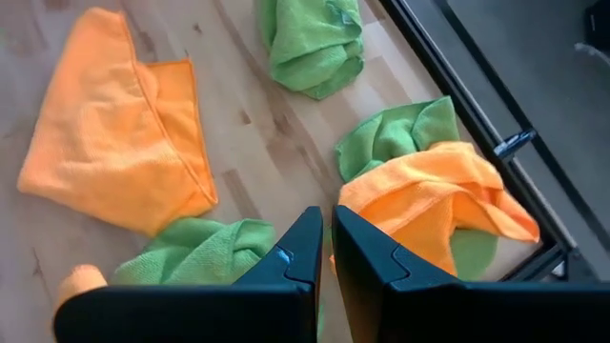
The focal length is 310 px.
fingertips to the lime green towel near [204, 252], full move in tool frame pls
left 10.7 cm, down 12.5 cm and forward 15.8 cm
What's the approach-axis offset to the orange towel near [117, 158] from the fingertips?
21.4 cm
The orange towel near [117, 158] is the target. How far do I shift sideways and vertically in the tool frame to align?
left 20.8 cm and down 4.8 cm
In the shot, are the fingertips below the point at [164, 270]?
no
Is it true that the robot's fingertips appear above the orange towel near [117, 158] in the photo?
no
